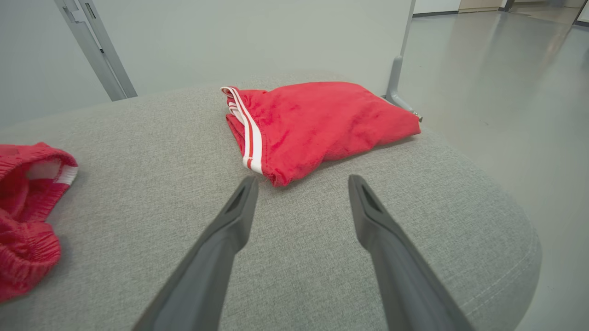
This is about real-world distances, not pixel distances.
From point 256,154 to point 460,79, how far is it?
221.3 cm

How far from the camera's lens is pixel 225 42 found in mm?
685

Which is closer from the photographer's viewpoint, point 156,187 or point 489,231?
point 489,231

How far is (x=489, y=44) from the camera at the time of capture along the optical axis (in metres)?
2.334

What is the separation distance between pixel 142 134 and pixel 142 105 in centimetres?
10.2

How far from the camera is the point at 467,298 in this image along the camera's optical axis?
15.3cm

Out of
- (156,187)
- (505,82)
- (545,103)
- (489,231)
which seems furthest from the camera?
(505,82)

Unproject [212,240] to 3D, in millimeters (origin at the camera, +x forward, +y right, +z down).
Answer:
(74, -26, 25)

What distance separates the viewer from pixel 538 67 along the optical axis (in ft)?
5.894

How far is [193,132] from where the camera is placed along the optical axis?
28.6cm

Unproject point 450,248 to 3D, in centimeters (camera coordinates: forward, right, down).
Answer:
(17.8, 12.4, 6.7)

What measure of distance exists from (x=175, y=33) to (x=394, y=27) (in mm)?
756

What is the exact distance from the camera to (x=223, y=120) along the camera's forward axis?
0.305 meters

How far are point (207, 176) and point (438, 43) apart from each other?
3.122m

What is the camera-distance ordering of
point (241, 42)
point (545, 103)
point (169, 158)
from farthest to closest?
point (545, 103) → point (241, 42) → point (169, 158)

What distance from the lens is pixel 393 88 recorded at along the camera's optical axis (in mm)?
1020

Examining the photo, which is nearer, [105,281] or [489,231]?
[105,281]

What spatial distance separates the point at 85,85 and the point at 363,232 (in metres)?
0.858

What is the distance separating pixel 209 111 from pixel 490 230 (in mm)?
347

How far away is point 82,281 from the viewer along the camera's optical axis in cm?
16.0

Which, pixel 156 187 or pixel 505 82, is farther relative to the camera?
pixel 505 82

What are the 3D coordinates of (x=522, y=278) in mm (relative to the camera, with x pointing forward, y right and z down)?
(164, 173, 87)

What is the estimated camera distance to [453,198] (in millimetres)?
209
